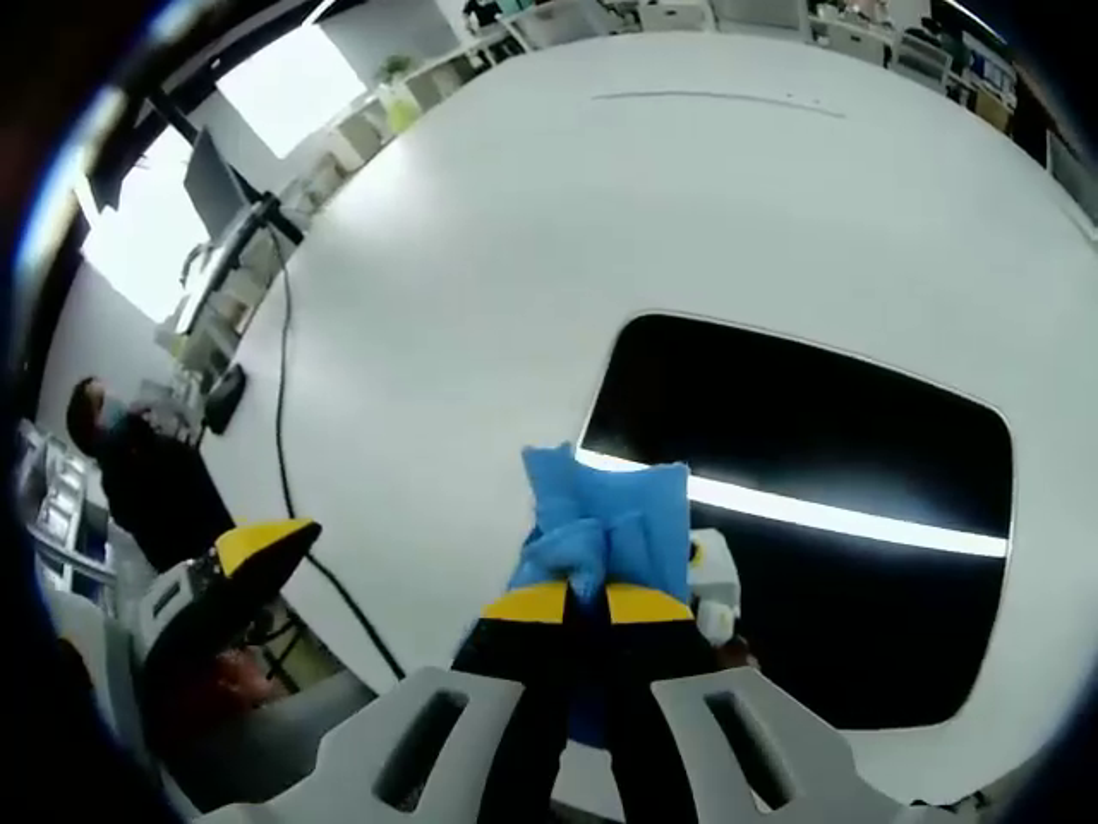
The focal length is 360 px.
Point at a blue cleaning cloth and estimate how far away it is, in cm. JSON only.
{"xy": [604, 524], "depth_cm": 11.0}
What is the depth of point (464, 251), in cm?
23.6
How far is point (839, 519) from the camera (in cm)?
10.7
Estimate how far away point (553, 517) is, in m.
0.114
